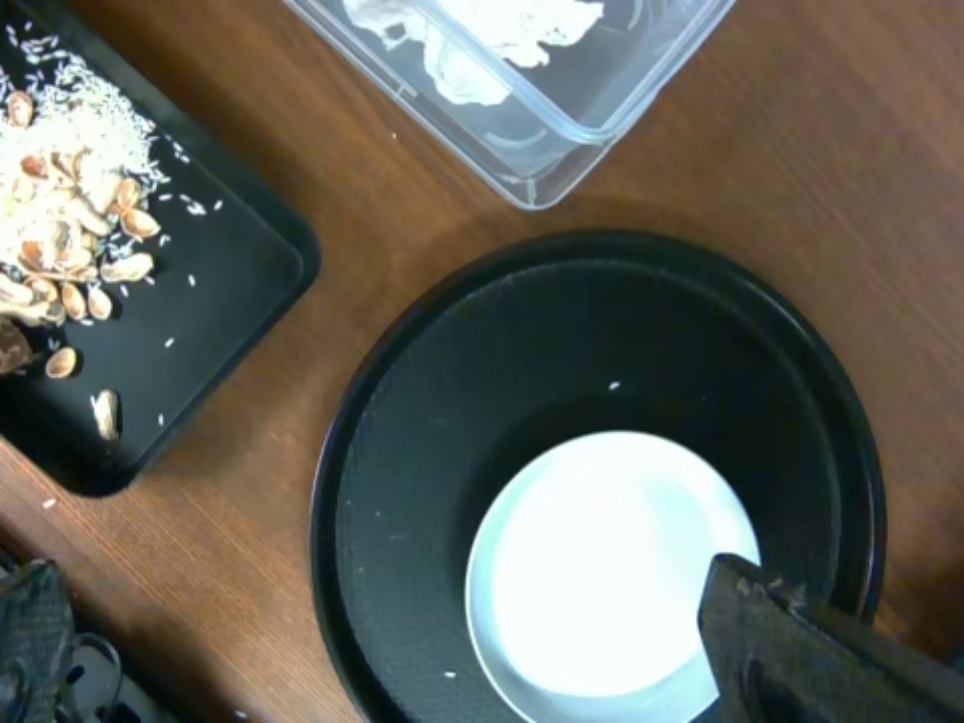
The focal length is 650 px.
Input: the depth at the shallow black bin near x=601, y=330?
Options: 16.1 inches | 25.6 inches
Output: 16.1 inches
Input: Is the shallow black bin near x=601, y=330 left or right of the robot hand?
Options: left | right
Output: right
